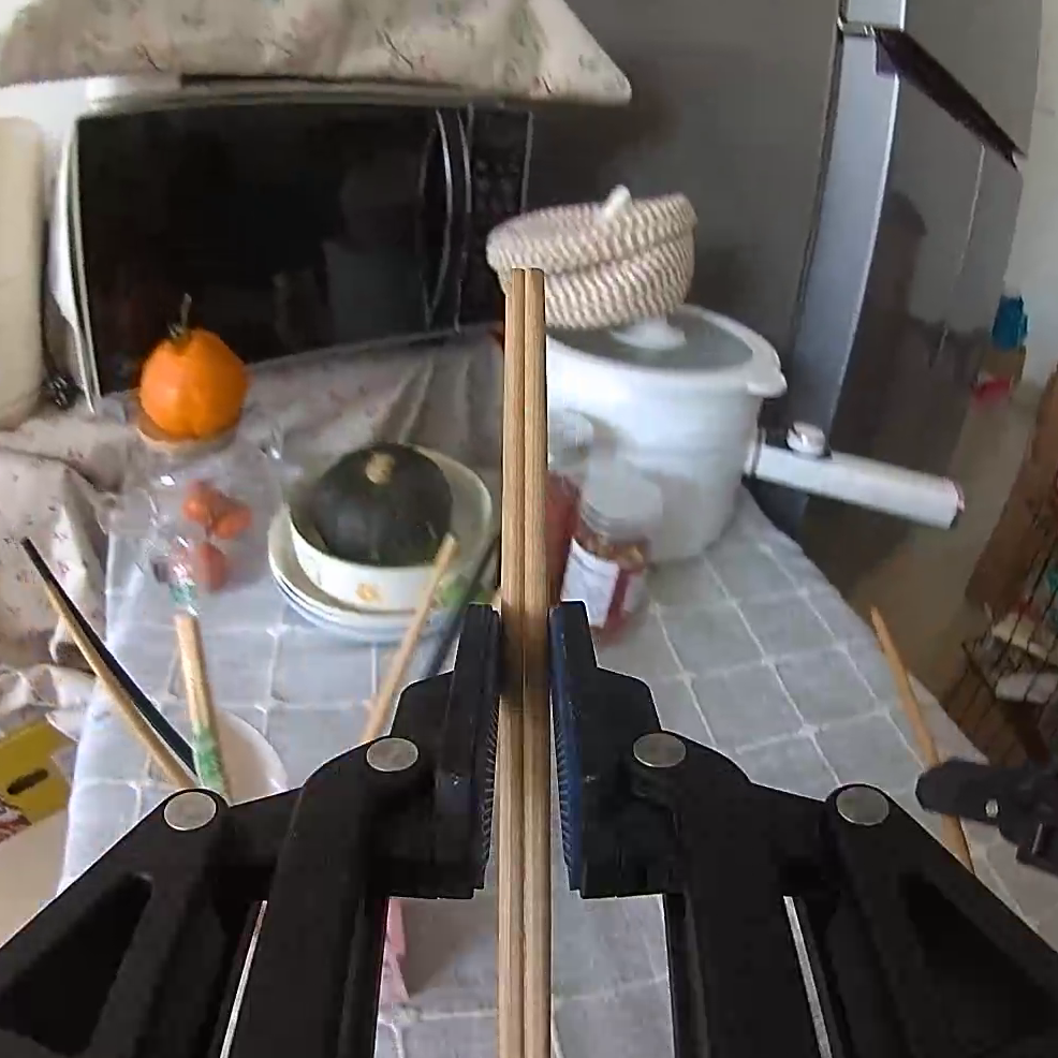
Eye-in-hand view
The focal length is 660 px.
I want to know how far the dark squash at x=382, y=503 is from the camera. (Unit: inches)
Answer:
About 17.2 in.
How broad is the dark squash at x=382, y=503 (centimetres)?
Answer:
About 10.4 cm.
